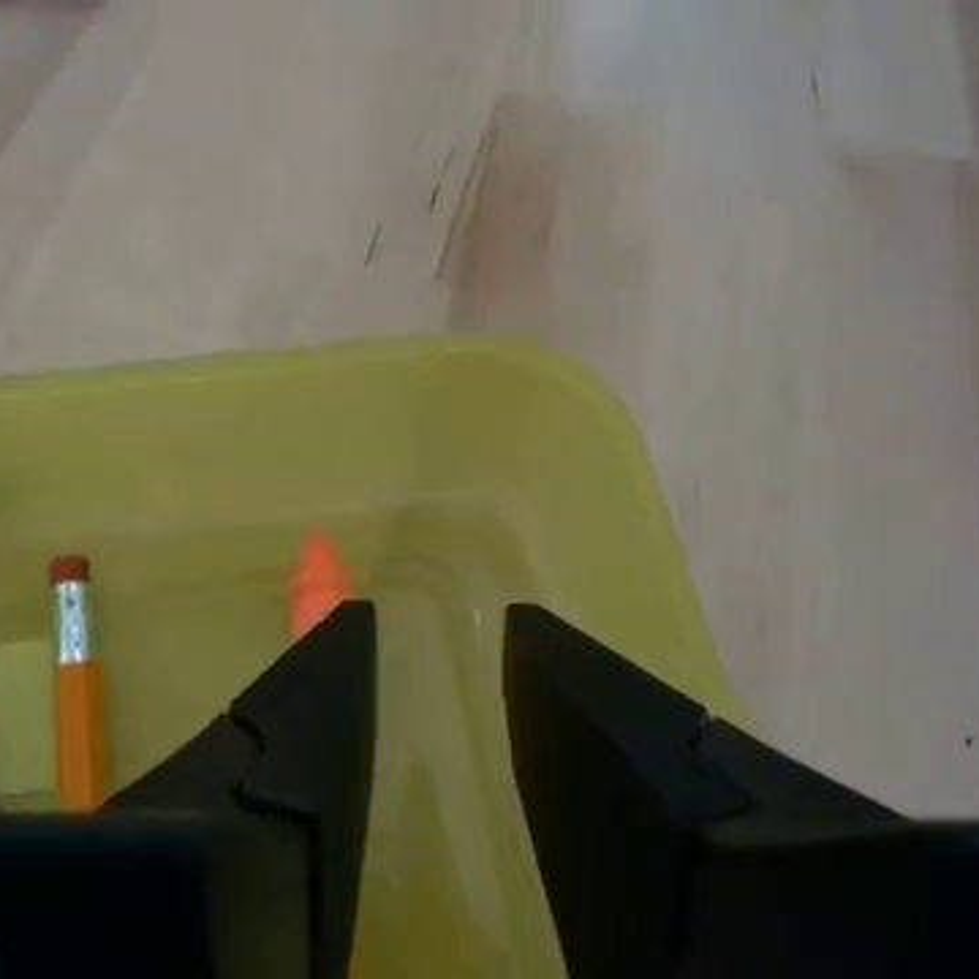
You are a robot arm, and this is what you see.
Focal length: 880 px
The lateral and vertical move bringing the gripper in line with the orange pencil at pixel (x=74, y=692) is 5.7 centimetres left and 2.2 centimetres down.
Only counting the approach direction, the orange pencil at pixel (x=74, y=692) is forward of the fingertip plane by 2.5 centimetres.
